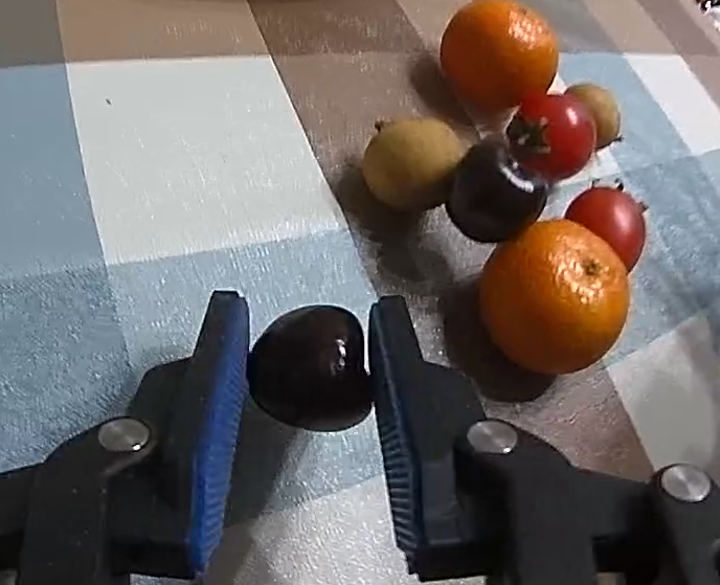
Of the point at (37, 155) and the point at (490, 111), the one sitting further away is the point at (490, 111).
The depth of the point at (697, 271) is 0.268 m.
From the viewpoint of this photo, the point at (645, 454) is 0.208 m away.
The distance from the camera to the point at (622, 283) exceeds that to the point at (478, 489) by 0.106 m.
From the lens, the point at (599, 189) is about 0.220 m away.
